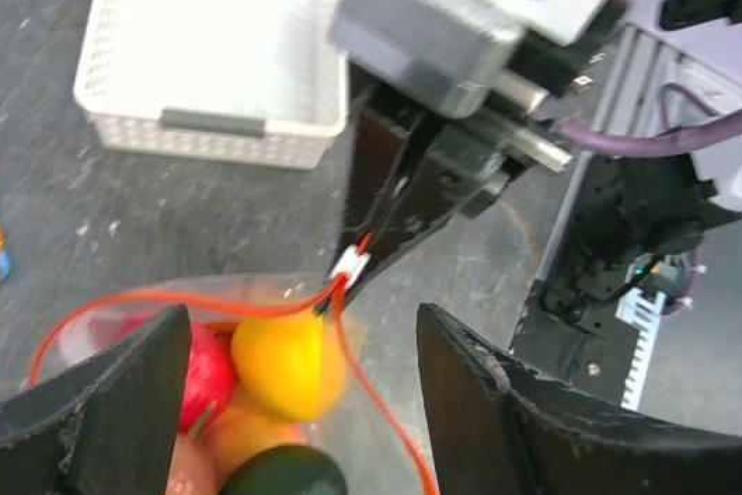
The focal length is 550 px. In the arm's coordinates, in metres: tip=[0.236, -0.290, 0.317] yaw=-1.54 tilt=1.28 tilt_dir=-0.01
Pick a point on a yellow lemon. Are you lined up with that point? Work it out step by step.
Yellow lemon: pixel (289, 356)
Going straight down, the gripper lands at: (253, 398)
Error right in the picture ≈ 0.020 m
Error up in the picture ≈ 0.021 m
Picture right, in the arm's axes = (cos(yaw), sin(yaw)) = (cos(-1.54), sin(-1.54)) = (0.031, -1.000)
Picture up, in the arm's axes = (-sin(yaw), cos(yaw)) = (1.000, 0.031)
Move = error right × picture right + error up × picture up = 0.020 × (0.031, -1.000) + 0.021 × (1.000, 0.031) = (0.022, -0.019) m
Target = tip + move = (0.236, -0.290) + (0.022, -0.019) = (0.258, -0.309) m
Length of the move = √(0.022² + (-0.019)²) = 0.029 m
Lined up (within 0.02 m)? 0.029 ≥ 0.02, so no
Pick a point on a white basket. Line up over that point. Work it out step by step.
White basket: pixel (208, 60)
Going straight down, the gripper lands at: (253, 398)
Error right in the picture ≈ -0.049 m
Error up in the picture ≈ 0.328 m
Picture right, in the arm's axes = (cos(yaw), sin(yaw)) = (cos(-1.54), sin(-1.54)) = (0.031, -1.000)
Picture up, in the arm's axes = (-sin(yaw), cos(yaw)) = (1.000, 0.031)
Move = error right × picture right + error up × picture up = -0.049 × (0.031, -1.000) + 0.328 × (1.000, 0.031) = (0.326, 0.059) m
Target = tip + move = (0.236, -0.290) + (0.326, 0.059) = (0.562, -0.231) m
Length of the move = √(0.326² + 0.059²) = 0.331 m
Lined up before moving (within 0.02 m)? 0.331 ≥ 0.02, so no
